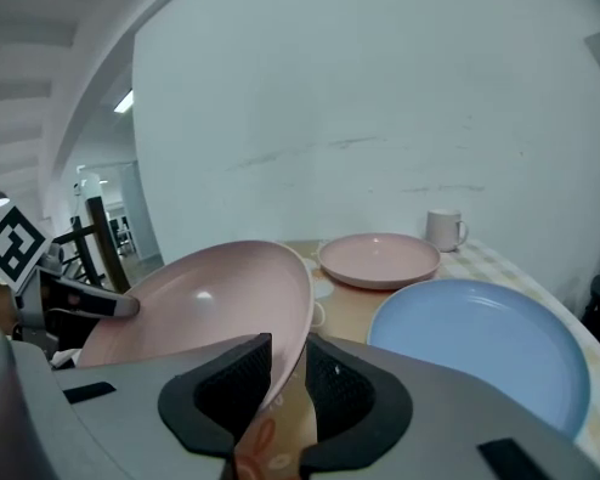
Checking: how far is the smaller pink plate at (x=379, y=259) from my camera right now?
0.393m
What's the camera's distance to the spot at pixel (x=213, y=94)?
0.531m
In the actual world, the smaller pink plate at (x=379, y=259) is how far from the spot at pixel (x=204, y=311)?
0.356m
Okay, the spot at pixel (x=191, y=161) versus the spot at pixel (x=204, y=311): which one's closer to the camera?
the spot at pixel (x=204, y=311)
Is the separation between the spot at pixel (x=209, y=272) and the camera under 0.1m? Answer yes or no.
no
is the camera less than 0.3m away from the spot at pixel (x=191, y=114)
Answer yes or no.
no
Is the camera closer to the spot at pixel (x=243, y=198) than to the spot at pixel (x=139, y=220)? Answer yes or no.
yes
